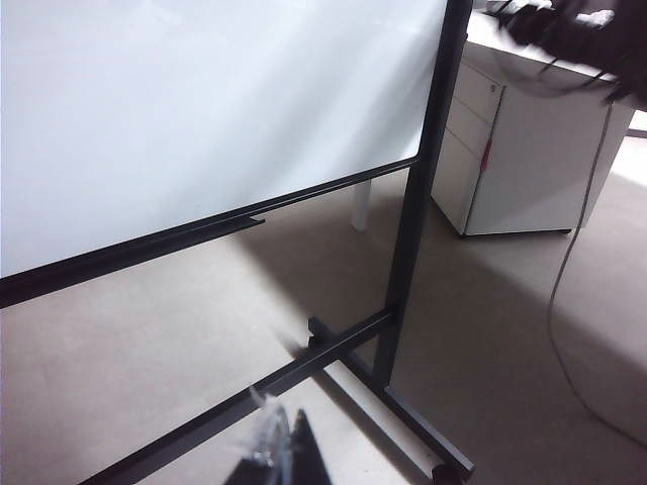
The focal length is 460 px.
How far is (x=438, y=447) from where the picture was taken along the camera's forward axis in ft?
3.32

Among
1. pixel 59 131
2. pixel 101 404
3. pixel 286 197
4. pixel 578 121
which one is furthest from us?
pixel 578 121

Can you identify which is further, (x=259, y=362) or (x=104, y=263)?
(x=259, y=362)

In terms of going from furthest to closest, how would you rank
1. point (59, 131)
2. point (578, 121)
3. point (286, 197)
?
point (578, 121) → point (286, 197) → point (59, 131)

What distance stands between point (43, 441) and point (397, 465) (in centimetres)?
81.6

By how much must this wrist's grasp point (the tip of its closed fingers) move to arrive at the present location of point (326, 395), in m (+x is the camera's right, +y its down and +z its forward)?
(-0.007, 0.362, 1.114)

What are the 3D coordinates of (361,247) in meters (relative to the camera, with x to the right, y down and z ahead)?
(0.115, 0.013, 1.795)

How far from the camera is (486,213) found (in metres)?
1.77

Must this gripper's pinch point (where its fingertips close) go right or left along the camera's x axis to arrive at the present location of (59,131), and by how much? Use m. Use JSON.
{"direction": "left", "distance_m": 0.223}

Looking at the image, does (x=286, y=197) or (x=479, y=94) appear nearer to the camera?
(x=286, y=197)

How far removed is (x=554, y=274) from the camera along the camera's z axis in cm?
171.0

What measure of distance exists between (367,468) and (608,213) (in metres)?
1.73

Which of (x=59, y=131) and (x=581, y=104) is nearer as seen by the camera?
(x=59, y=131)

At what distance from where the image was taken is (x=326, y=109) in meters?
0.57

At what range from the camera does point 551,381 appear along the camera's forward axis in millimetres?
1288

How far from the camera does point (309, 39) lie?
507 mm

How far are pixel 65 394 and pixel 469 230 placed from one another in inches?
57.05

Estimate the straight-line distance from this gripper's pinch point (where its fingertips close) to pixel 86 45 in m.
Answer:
0.39

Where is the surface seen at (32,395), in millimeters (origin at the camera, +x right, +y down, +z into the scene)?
(-753, 383, 1158)

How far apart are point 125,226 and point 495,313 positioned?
51.23 inches

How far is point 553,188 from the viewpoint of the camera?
1.75 m

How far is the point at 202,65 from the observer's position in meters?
0.44

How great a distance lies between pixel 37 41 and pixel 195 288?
1.25m

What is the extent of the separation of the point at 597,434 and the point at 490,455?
0.30 metres

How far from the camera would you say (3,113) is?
0.36 m

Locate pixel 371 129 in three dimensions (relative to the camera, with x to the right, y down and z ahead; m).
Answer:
(0.055, -0.159, 0.641)

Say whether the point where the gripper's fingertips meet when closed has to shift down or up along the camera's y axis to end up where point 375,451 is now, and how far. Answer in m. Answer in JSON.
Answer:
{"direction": "down", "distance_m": 0.452}
